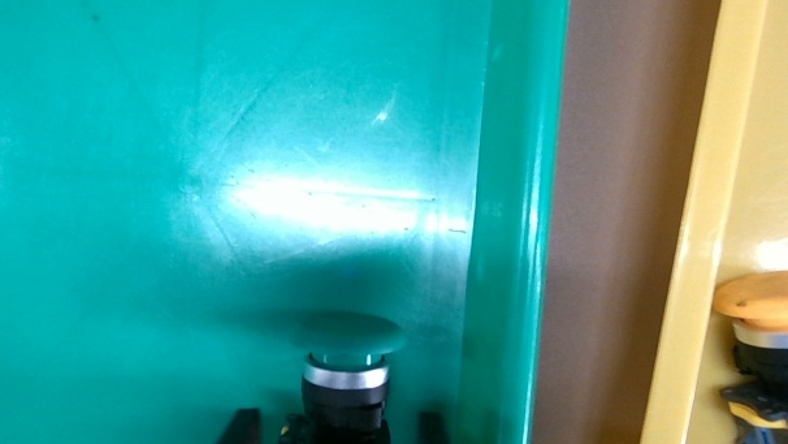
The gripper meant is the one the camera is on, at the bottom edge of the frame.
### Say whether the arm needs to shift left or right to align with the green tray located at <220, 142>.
Left

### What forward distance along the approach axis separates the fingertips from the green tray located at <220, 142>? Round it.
Around 3 cm

